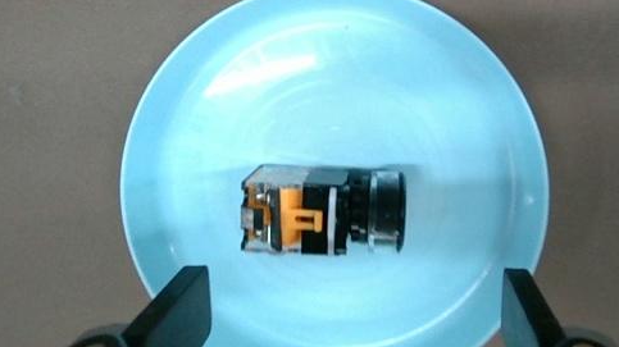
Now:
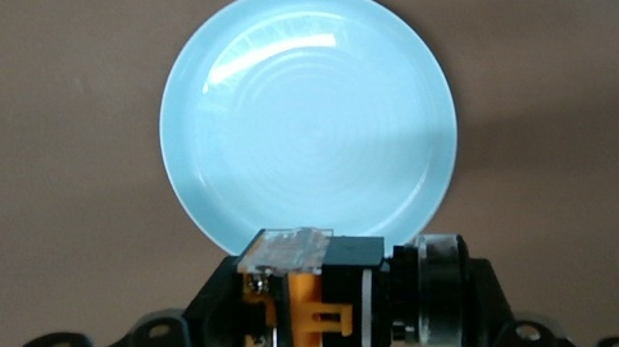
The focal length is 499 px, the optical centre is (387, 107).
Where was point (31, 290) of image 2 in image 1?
out of view
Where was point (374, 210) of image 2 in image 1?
[414, 303]
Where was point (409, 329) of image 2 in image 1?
moved
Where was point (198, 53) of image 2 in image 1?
[187, 65]
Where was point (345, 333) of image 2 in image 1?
moved
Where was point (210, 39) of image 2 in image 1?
[207, 47]
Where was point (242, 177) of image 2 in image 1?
[234, 243]
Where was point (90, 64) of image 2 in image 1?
[34, 68]
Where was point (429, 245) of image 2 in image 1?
moved
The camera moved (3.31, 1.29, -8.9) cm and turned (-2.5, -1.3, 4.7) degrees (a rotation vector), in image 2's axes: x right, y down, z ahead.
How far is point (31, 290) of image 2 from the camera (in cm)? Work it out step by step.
Match in image 1: out of view, so can't triangulate
Estimated depth ~ 34.3 cm
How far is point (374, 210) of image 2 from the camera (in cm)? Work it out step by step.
Match in image 1: (414, 303)
Lens distortion: small
Without the rotation = (414, 303) rotated by (2.5, 1.3, -4.7) degrees = (440, 275)
Shift in x = 440 - 374 = 66 px
Pixels from centre = 440 - 387 = 53 px
Depth = (focal length * move right - pixels from centre * move ahead) / shift = (499 * 3.31 - 53 * (-8.9)) / 66 = (1651.69 - (-471.7)) / 66 = 2123.39 / 66 = 32.2 cm
